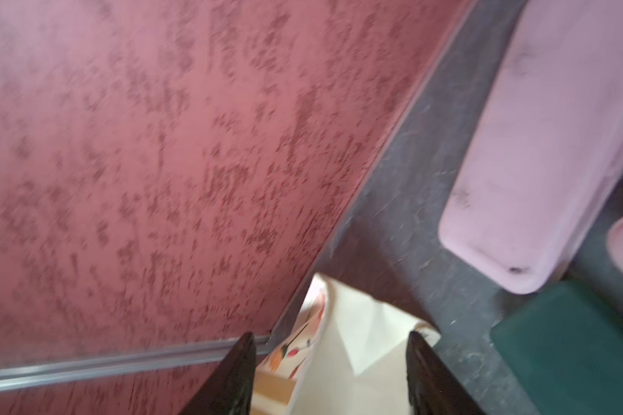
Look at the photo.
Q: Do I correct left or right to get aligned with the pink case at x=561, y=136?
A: right
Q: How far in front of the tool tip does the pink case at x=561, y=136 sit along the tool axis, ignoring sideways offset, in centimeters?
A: 11.7 centimeters
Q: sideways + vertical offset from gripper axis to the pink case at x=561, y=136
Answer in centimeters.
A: 16.0 centimeters to the right, 4.6 centimeters up
